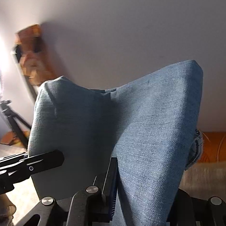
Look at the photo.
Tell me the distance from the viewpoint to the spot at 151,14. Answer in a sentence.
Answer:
The z-distance from the camera to the spot at 151,14 is 18.3cm.
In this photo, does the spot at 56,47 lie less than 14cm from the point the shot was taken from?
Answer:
Nope.
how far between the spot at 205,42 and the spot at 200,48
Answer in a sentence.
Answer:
The segment joining the spot at 205,42 and the spot at 200,48 has a length of 1.4cm.
